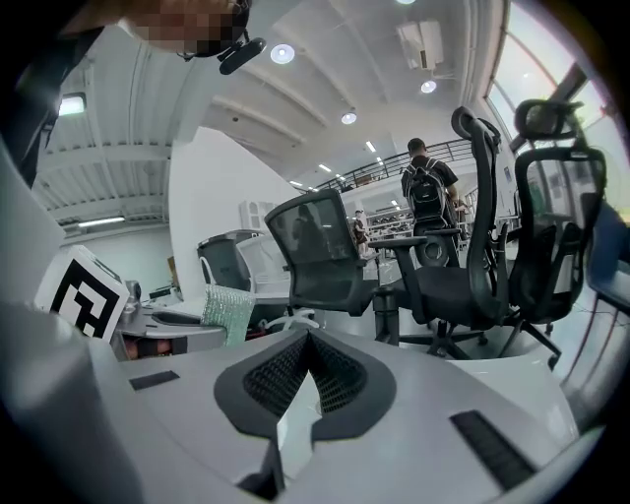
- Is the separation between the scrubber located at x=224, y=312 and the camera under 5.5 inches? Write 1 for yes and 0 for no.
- 0
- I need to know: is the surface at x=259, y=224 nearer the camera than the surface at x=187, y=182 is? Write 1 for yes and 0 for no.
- 0
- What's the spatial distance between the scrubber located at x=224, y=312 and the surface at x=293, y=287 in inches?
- Approx. 29.6 inches.
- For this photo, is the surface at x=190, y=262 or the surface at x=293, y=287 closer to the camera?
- The surface at x=293, y=287.
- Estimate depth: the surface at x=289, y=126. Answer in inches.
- Approx. 179.1 inches.
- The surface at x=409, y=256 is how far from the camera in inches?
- Approx. 19.3 inches.
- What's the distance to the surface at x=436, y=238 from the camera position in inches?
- Approx. 30.4 inches.
